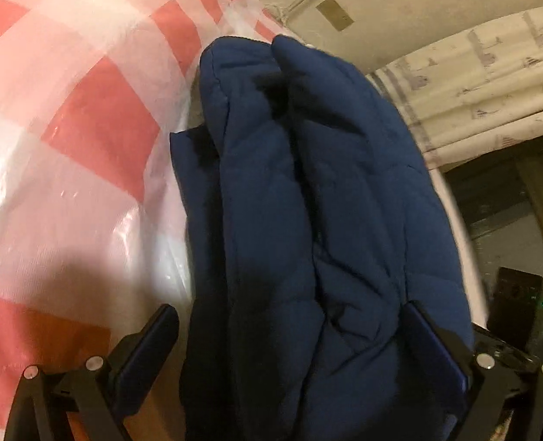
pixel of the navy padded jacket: (334, 207)
